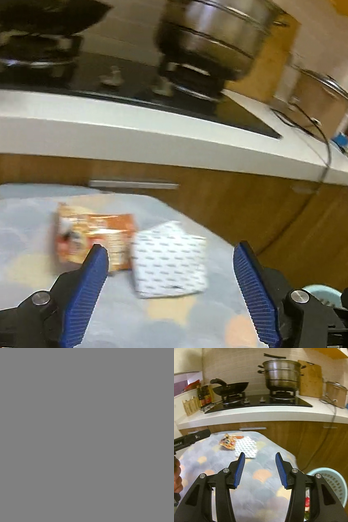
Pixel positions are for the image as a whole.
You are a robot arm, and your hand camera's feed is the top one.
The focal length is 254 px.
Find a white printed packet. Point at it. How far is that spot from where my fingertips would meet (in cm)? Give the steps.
Where the fingertips would meet: pixel (171, 251), depth ~ 13.1 cm
White printed packet: pixel (170, 266), depth ~ 25.4 cm
Ahead = object depth - fingertip depth = 25.4 - 13.1 = 12.3 cm
Right of the fingertips ~ -0.1 cm
Down from the fingertips ~ 5.0 cm
Straight-line distance = sqrt(ahead**2 + right**2 + down**2) = sqrt(12.3**2 + (-0.1)**2 + 5.0**2) = 13.3 cm
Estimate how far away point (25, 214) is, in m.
0.26
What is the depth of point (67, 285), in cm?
8.1
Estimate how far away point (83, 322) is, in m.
0.08
